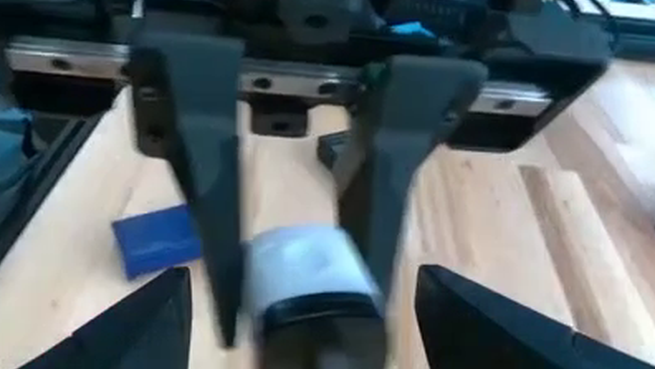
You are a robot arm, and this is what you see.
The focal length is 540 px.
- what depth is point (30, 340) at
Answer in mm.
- Its depth is about 244 mm.
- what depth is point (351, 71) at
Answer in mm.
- Its depth is about 169 mm.
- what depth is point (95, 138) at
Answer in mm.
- Its depth is about 377 mm.
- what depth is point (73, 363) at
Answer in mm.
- Its depth is about 62 mm.
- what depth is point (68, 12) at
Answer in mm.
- Its depth is about 134 mm.
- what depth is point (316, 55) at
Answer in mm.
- Its depth is about 165 mm.
